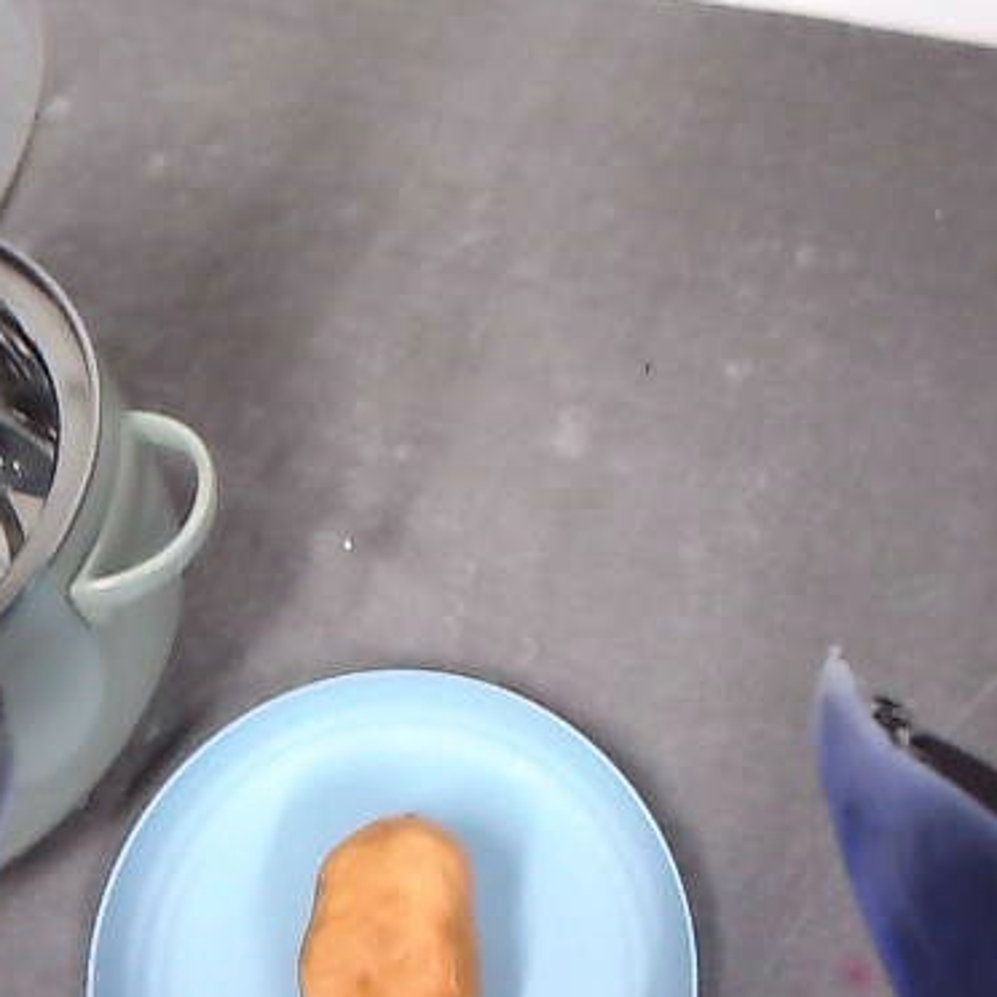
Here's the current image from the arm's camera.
Camera frame question: should the TCP go up or down to point at the orange-brown potato?
Nudge it down.
Give me the depth of the orange-brown potato.
The orange-brown potato sits about 37.2 cm away.
Where does the plate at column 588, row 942 sit laterally compared with the fingertips?
For the plate: 5.9 cm right.
